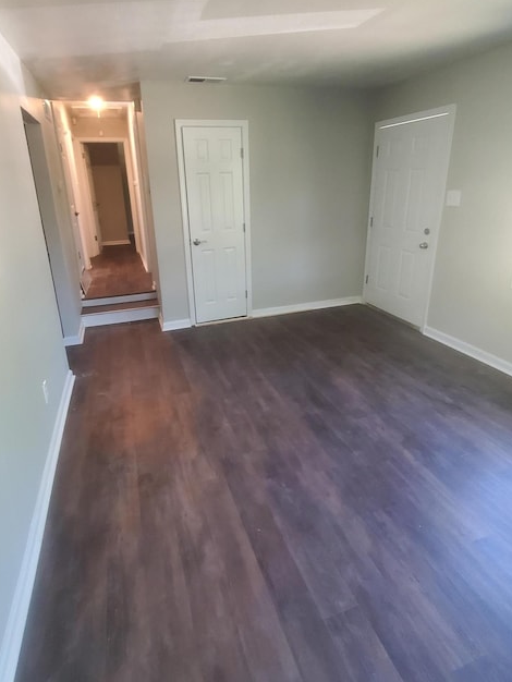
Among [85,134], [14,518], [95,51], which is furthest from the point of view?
[85,134]

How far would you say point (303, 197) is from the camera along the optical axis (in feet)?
13.1

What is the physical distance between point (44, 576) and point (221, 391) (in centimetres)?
153

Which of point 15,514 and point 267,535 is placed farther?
point 267,535

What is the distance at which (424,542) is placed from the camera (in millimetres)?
1783

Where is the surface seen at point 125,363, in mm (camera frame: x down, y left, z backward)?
(177, 1189, -3272)

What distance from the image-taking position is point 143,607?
1506 mm

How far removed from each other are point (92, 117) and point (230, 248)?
4.58 metres

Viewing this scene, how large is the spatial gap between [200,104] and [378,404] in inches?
122

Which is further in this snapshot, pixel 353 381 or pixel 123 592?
pixel 353 381

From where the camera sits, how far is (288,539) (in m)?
1.78

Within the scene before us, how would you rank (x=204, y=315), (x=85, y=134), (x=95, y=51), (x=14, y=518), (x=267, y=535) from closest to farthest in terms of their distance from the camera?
(x=14, y=518)
(x=267, y=535)
(x=95, y=51)
(x=204, y=315)
(x=85, y=134)

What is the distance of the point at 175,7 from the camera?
66.0 inches

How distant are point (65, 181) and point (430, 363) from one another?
14.3ft

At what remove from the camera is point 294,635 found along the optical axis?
1.44 meters

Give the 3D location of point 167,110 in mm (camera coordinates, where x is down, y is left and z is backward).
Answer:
(-2172, 835, -3131)

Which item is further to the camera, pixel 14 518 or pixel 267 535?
pixel 267 535

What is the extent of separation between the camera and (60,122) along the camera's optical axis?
4.28 metres

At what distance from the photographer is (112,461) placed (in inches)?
87.1

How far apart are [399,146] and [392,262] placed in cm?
121

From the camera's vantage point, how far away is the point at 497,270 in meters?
3.00

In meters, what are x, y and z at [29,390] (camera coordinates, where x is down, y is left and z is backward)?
(0.24, 1.17, -1.85)

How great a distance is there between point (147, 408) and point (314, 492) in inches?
51.6
